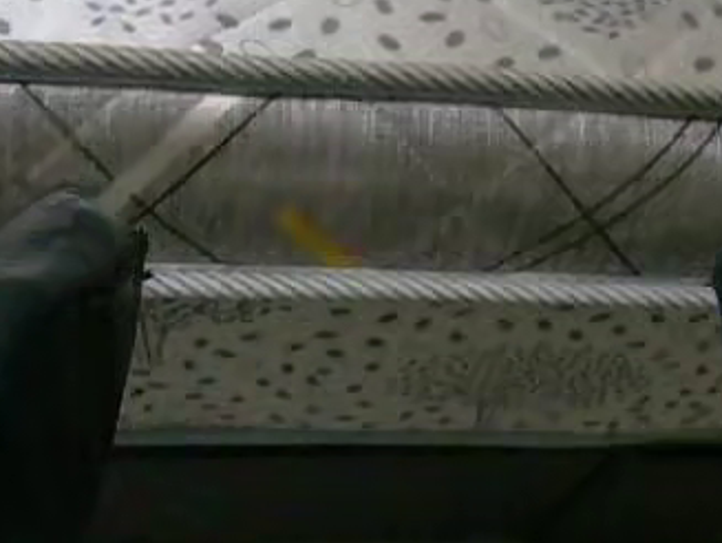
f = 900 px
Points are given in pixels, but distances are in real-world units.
The spot at column 610, row 171 and the spot at column 361, row 338 are 0.104 m apart.
The depth of the spot at column 502, row 329 is 0.322 m.
In the real scene, the spot at column 301, row 146 and the spot at column 676, row 380 are separated by 0.191 m, point to point.
